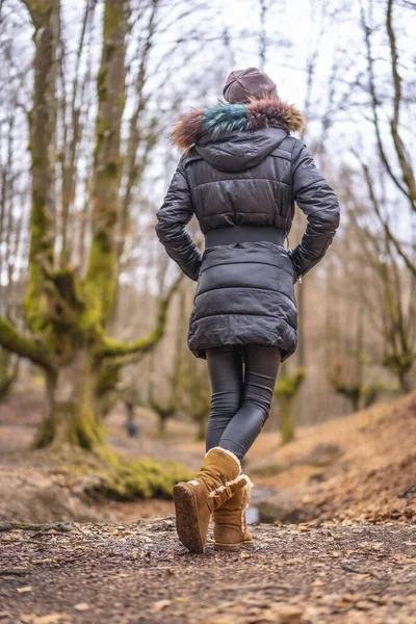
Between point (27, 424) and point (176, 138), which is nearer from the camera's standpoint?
point (176, 138)

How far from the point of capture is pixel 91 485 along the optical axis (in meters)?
7.83

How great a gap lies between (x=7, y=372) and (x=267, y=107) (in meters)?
20.9

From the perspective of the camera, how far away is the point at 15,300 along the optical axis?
78.1ft

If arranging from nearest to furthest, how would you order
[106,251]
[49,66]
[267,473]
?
[49,66] < [106,251] < [267,473]

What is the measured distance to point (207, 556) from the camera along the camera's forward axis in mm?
3373

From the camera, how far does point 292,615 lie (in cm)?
221

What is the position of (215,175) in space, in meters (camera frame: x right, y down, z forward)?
(0.05, -0.82, 3.88)

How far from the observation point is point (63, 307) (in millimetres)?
9195

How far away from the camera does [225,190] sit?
3.82 m

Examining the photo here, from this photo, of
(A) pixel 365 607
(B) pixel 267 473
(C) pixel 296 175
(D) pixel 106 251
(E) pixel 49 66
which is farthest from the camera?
(B) pixel 267 473

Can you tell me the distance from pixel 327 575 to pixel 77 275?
715 cm

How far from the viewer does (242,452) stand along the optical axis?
3627mm

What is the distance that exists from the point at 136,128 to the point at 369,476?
8.48m

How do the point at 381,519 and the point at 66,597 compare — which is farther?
the point at 381,519

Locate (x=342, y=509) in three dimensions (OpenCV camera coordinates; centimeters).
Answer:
(153, 224, 738)

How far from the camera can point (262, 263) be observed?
3727mm

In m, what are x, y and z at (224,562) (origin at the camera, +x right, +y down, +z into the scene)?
(0.08, 1.25, 3.24)

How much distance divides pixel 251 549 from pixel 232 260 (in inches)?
64.7

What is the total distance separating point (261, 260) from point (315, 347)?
106 ft

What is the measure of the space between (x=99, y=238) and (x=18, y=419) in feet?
48.4

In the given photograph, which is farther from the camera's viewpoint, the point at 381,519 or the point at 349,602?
the point at 381,519

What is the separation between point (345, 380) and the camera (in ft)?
84.0
